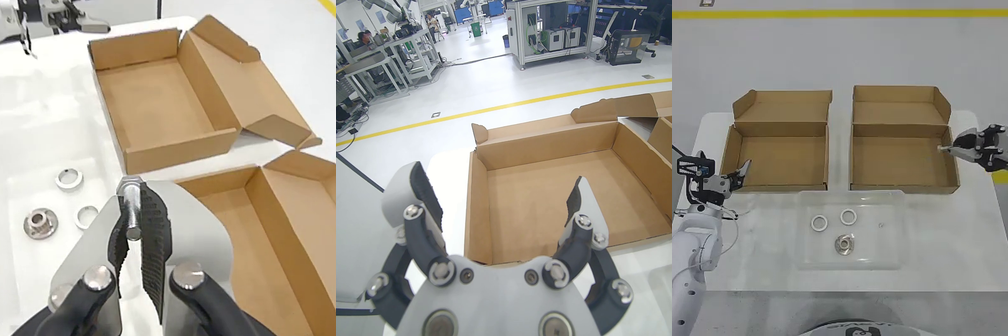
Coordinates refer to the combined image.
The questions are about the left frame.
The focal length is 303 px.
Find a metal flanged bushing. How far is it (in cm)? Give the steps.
Location: (39, 223)
Opposite edges: (28, 234), (54, 213)
Size in the image = √((54 − 28)² + (234 − 213)²) = 33 px
Real size ≈ 5.4 cm
Distance from the camera = focal length × real size / size in the image = 303 × 5.4 / 33 = 49.6 cm
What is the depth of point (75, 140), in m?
0.604
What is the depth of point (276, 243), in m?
0.493
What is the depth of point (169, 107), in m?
0.648
